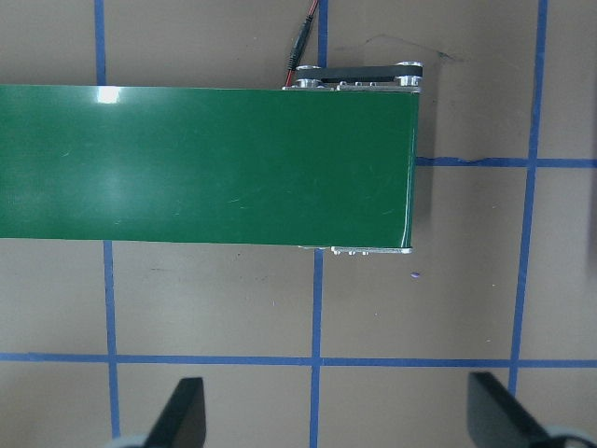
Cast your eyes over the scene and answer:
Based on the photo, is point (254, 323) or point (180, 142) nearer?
point (180, 142)

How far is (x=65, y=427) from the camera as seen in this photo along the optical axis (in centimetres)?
53.7

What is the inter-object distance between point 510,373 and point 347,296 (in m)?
0.23

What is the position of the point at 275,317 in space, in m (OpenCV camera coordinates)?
(-0.032, 0.113, 0.517)

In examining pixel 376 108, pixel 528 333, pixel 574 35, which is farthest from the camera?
pixel 528 333

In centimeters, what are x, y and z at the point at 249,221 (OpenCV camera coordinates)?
(-5.2, -0.2, 42.4)

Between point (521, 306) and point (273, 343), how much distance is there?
0.30 metres

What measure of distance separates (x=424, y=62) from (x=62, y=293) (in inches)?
19.51

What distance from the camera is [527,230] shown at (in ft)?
1.65

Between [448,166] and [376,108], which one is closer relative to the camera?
[376,108]

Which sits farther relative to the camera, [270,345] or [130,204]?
[270,345]

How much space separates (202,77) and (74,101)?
0.13m

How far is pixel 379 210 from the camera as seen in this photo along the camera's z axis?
1.394 feet

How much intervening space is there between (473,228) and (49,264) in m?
0.50

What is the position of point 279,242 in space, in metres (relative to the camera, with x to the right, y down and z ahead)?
(-0.023, 0.019, 0.426)

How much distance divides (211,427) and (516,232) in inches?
17.28

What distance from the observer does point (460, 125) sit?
0.48m

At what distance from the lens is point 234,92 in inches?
16.06

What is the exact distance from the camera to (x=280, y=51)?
18.54 inches

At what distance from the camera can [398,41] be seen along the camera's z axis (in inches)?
18.54

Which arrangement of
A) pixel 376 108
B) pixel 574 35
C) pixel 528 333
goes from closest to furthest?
pixel 376 108
pixel 574 35
pixel 528 333

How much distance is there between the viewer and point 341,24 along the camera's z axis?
1.536 ft

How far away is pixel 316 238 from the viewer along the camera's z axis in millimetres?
426
